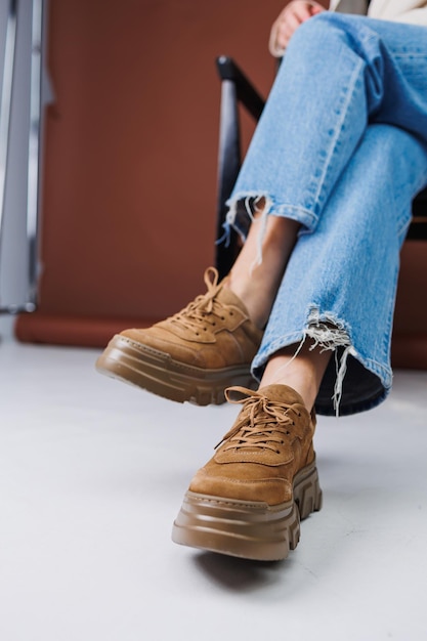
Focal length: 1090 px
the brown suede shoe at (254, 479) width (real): 11.2 centimetres
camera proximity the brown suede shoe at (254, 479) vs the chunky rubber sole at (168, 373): The brown suede shoe
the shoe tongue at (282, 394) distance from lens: 111.5 centimetres
